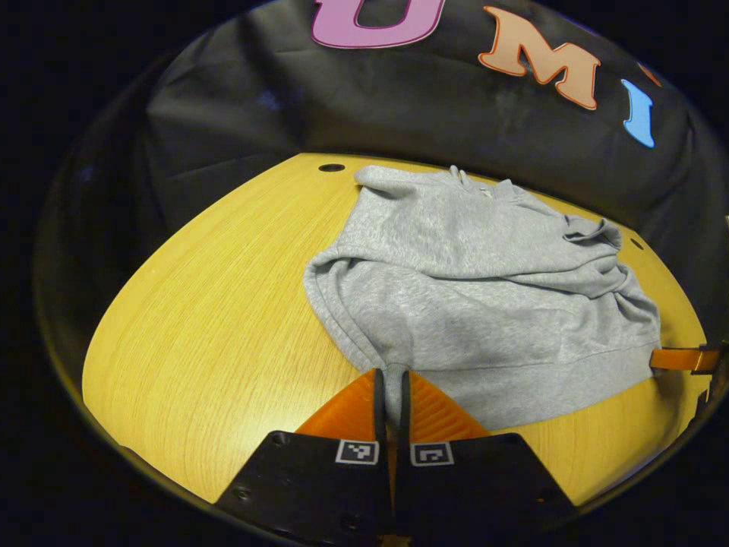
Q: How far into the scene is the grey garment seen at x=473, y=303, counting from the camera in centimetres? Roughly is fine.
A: The depth is 17 centimetres.
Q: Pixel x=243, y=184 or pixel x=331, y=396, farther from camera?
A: Pixel x=243, y=184 is farther.
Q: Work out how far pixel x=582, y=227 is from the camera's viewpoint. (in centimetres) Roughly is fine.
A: I'd estimate 24 centimetres.
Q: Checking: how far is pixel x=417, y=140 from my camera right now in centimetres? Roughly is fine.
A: The camera is 45 centimetres from pixel x=417, y=140.
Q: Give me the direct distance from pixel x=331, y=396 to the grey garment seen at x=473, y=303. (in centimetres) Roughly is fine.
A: 13 centimetres
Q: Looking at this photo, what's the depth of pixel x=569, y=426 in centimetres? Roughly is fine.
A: Pixel x=569, y=426 sits about 9 centimetres away.
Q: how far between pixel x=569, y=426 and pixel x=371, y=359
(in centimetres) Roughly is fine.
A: About 17 centimetres apart.
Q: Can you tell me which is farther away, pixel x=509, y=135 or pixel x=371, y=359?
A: I think pixel x=509, y=135.
